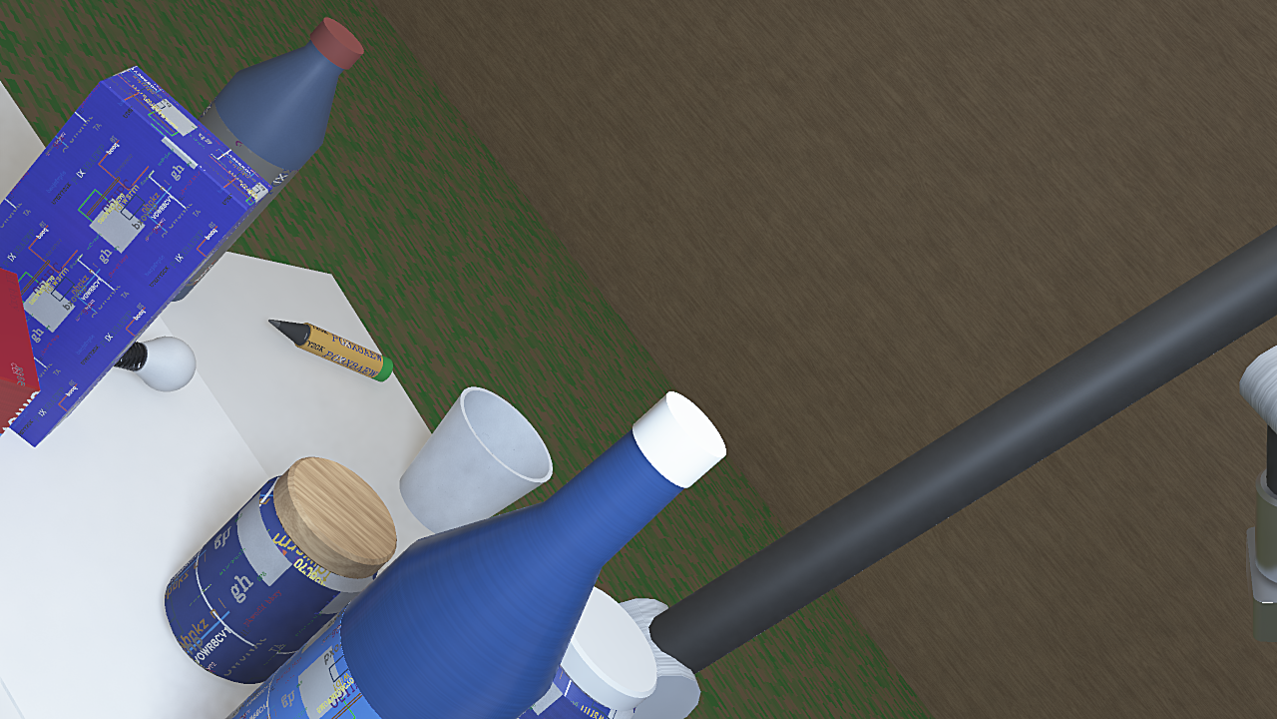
> What is the distance between the camera and the surface at x=290, y=663?
A. 0.520 m B. 0.912 m
A
> Which is nearest the camera out of the box seen at x=114, y=233 and the bulb seen at x=161, y=362?
A. the box B. the bulb
A
> So how far away from us is the marker seen at x=336, y=350 in this picture?
A. 0.952 m B. 0.441 m C. 0.648 m
A
> For this image, determine the depth of the cup seen at x=468, y=469.
A. 1.438 m B. 0.878 m C. 0.536 m D. 2.355 m
B
> Check which of the surface at x=2, y=408 and the surface at x=343, y=28 is farther from the camera.
A. the surface at x=2, y=408 B. the surface at x=343, y=28
B
> Does the surface at x=1199, y=300 fall at a range of less than 1.2 m from the camera?
A. No B. Yes
B
> Straight-line distance, the cup seen at x=468, y=469 to the surface at x=290, y=663?
A. 0.362 m B. 0.224 m
A
> Find the distance between the surface at x=445, y=656 and the camera.
A. 0.475 m B. 0.271 m
A
